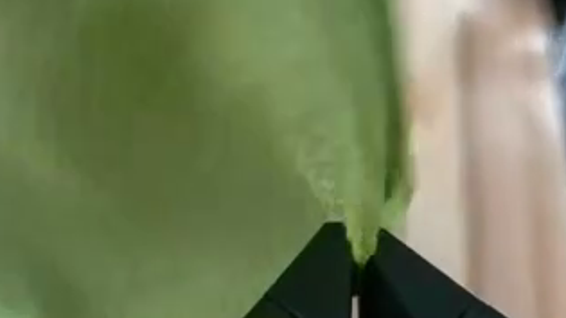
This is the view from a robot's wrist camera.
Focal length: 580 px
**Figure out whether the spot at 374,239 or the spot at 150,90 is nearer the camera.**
the spot at 374,239

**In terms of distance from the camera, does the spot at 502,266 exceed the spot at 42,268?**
yes

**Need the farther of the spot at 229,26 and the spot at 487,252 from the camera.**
the spot at 487,252

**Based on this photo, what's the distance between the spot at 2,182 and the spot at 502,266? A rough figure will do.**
266 millimeters

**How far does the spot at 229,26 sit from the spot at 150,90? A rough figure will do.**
22 millimeters

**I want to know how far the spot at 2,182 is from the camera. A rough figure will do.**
136 millimeters

